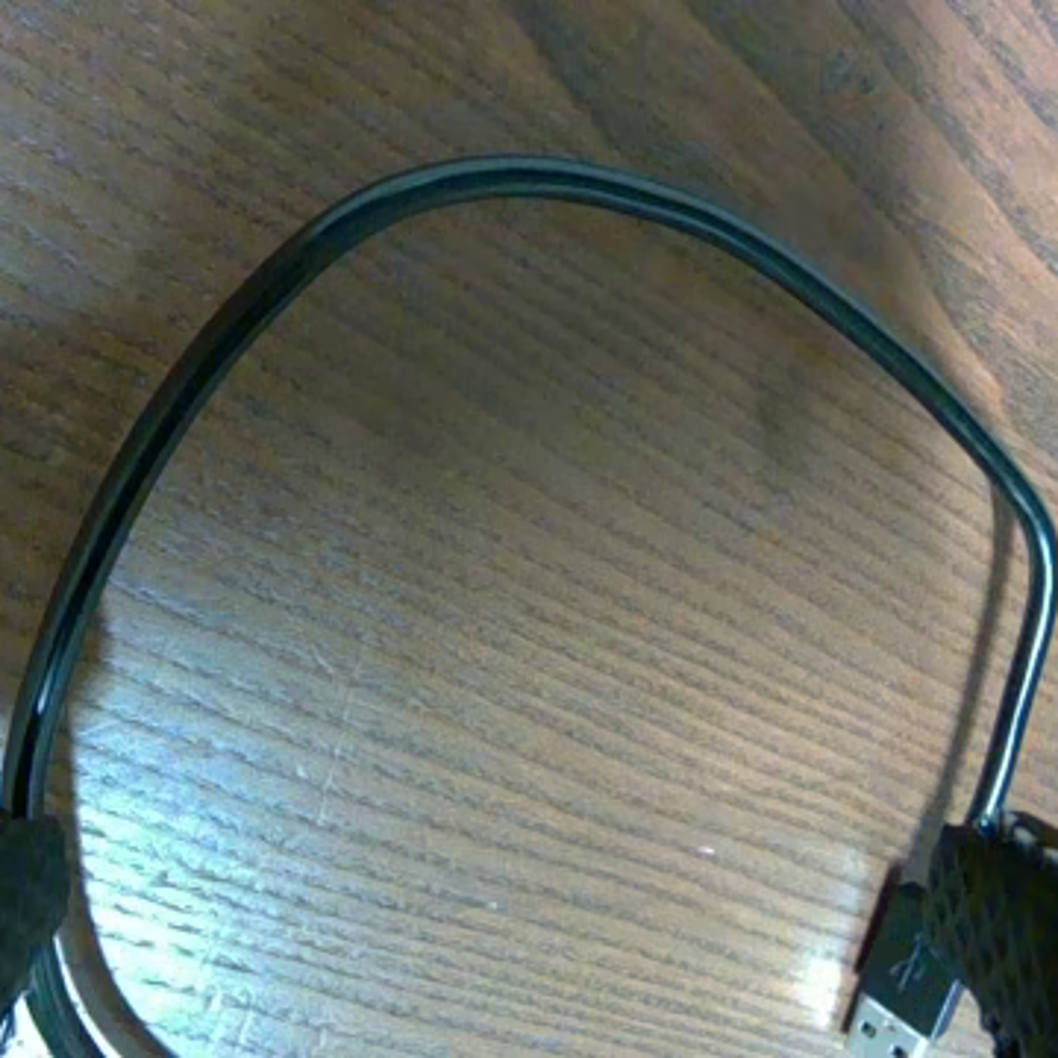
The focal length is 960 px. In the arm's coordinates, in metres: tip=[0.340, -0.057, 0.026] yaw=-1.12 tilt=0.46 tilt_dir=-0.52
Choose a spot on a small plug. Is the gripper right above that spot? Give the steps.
Small plug: pixel (903, 988)
Spot straight below the gripper: (394, 730)
Gap right in the picture ≈ 0.088 m
Gap up in the picture ≈ -0.058 m
Picture right, in the arm's axes = (cos(yaw), sin(yaw)) = (cos(-1.12), sin(-1.12)) = (0.436, -0.900)
Picture up, in the arm's axes = (-sin(yaw), cos(yaw)) = (0.900, 0.436)
Move = gap right × picture right + gap up × picture up = 0.088 × (0.436, -0.900) + (-0.058) × (0.900, 0.436) = (-0.014, -0.104) m
New position = tip + move = (0.340, -0.057) + (-0.014, -0.104) = (0.326, -0.161) m
Length of the move = √((-0.014)² + (-0.104)²) = 0.105 m
Lined up (within 0.02 m)? 0.105 ≥ 0.02, so no
